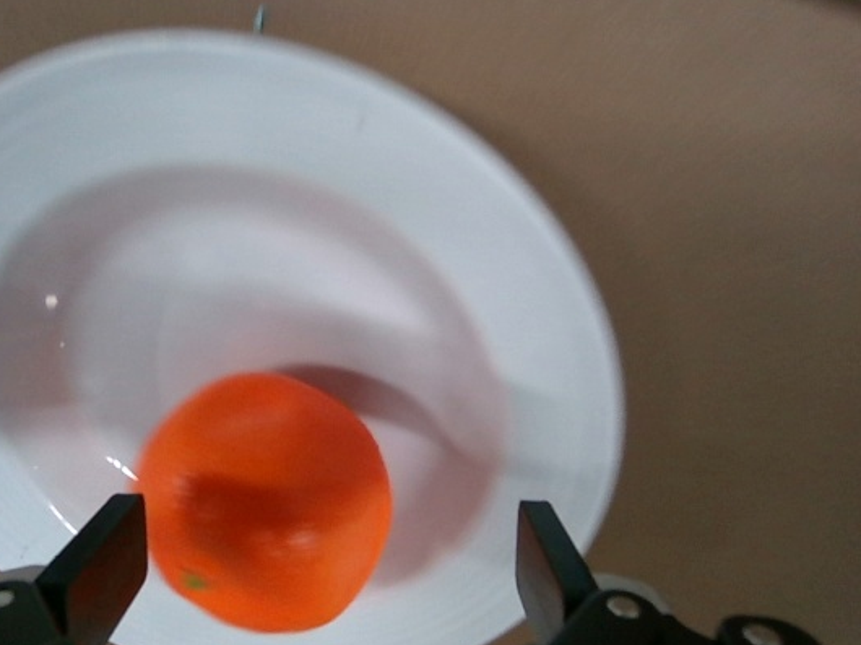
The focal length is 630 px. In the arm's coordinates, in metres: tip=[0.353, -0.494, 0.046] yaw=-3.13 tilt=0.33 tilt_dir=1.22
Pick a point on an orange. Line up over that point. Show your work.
Orange: at (265, 502)
Where the gripper would land: (332, 534)
Error right in the picture ≈ -0.015 m
Error up in the picture ≈ 0.014 m
Picture right, in the arm's axes = (cos(yaw), sin(yaw)) = (cos(-3.13), sin(-3.13)) = (-1.000, -0.012)
Picture up, in the arm's axes = (-sin(yaw), cos(yaw)) = (0.012, -1.000)
Move = error right * picture right + error up * picture up = -0.015 * (-1.000, -0.012) + 0.014 * (0.012, -1.000) = (0.015, -0.014) m
New position = tip + move = (0.353, -0.494) + (0.015, -0.014) = (0.368, -0.508) m
Distance to move = sqrt(0.015^2 + (-0.014)^2) = 0.021 m
Lined up to begin with (within 0.02 m)? 0.021 >= 0.02, so no
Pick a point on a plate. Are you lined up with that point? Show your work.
Plate: at (254, 174)
Where the gripper would land: (332, 534)
Error right in the picture ≈ -0.022 m
Error up in the picture ≈ 0.087 m
Picture right, in the arm's axes = (cos(yaw), sin(yaw)) = (cos(-3.13), sin(-3.13)) = (-1.000, -0.012)
Picture up, in the arm's axes = (-sin(yaw), cos(yaw)) = (0.012, -1.000)
Move = error right * picture right + error up * picture up = -0.022 * (-1.000, -0.012) + 0.087 * (0.012, -1.000) = (0.023, -0.087) m
New position = tip + move = (0.353, -0.494) + (0.023, -0.087) = (0.376, -0.581) m
Distance to move = sqrt(0.023^2 + (-0.087)^2) = 0.090 m
Lined up (within 0.02 m)? 0.090 >= 0.02, so no
